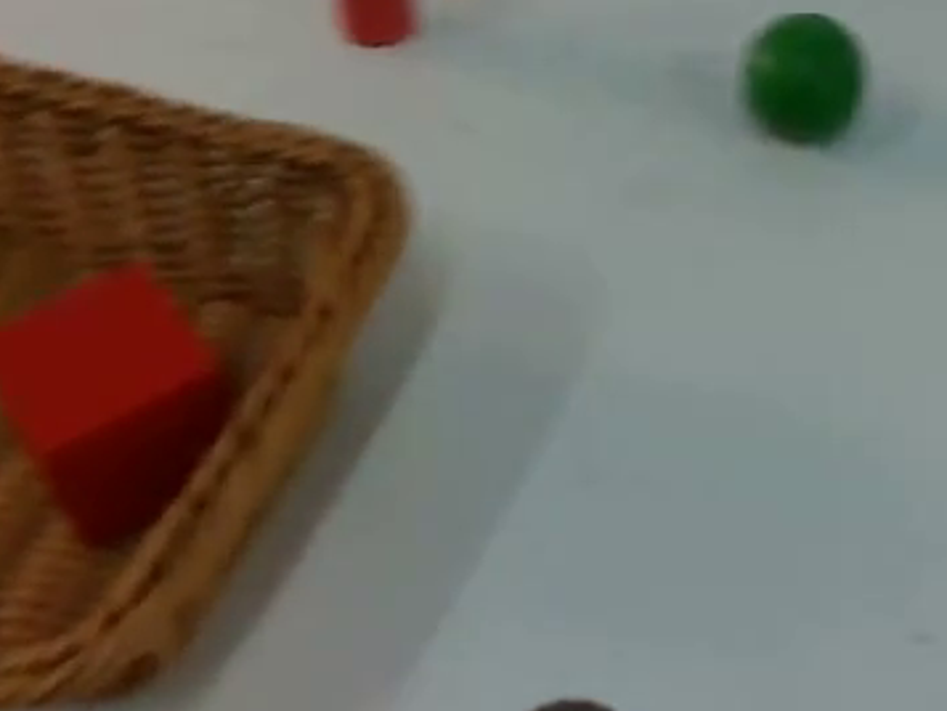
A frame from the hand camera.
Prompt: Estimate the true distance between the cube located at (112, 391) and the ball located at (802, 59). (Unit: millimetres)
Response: 259 millimeters

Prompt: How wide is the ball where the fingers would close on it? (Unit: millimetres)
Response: 42 millimeters

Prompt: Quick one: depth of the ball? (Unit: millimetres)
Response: 560 millimeters

